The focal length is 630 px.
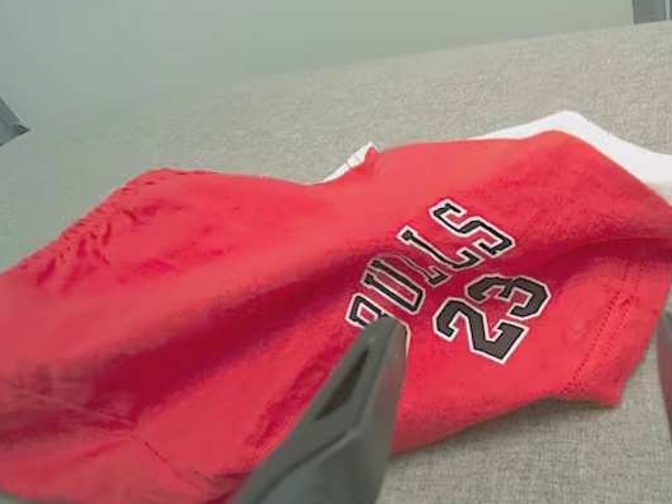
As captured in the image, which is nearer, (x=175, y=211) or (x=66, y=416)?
(x=66, y=416)

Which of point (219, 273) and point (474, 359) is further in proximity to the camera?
point (219, 273)

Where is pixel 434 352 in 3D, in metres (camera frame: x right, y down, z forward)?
(0.032, 0.034, 0.209)

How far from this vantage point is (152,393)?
0.238 meters

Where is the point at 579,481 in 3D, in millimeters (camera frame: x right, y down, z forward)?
(72, 70, 177)

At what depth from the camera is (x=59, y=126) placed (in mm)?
635

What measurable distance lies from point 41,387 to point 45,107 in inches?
38.66

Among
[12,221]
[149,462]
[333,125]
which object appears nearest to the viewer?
[149,462]

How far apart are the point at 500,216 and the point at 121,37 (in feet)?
2.929

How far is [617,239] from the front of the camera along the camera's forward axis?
0.673ft

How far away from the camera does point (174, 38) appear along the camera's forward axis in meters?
0.941

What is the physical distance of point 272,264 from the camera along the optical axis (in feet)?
0.709

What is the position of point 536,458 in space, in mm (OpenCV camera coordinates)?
(62, 66, 189)

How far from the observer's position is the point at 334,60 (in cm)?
86.1

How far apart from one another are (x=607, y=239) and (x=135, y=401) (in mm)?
172

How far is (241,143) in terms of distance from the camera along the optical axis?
437 mm

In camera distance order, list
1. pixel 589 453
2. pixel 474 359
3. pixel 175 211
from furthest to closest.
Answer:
pixel 175 211 > pixel 474 359 > pixel 589 453

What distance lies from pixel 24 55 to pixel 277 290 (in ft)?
3.274

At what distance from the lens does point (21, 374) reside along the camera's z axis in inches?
9.90

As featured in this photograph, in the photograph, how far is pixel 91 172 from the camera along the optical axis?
49.7 cm

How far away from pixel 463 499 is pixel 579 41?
0.320 metres

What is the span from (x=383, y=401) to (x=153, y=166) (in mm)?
395

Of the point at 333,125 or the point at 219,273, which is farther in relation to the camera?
the point at 333,125
